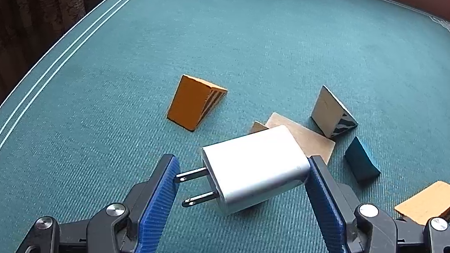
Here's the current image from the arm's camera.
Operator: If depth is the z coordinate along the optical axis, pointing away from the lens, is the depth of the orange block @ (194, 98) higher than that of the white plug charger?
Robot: yes
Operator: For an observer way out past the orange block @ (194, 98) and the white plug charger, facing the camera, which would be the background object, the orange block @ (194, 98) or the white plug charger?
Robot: the white plug charger
